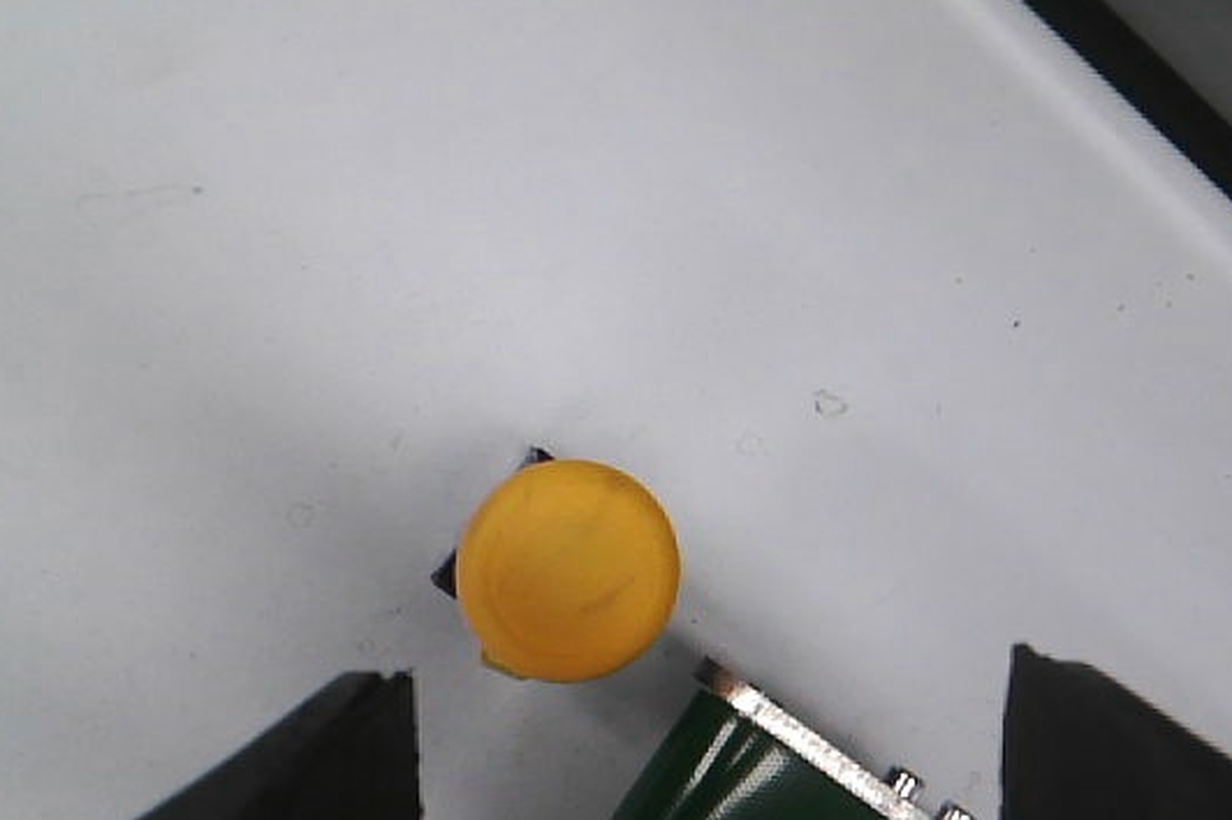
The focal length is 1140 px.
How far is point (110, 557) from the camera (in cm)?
24.2
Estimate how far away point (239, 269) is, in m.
0.25
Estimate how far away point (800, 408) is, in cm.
28.3
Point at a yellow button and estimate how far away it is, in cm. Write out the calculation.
Pixel: (566, 559)
Edges: (457, 570), (679, 570)
Apparent span = 679 - 457 = 222 px
Actual span: about 3.8 cm
Depth = focal length * actual span / apparent span = 1140 * 3.8 / 222 = 19.5 cm
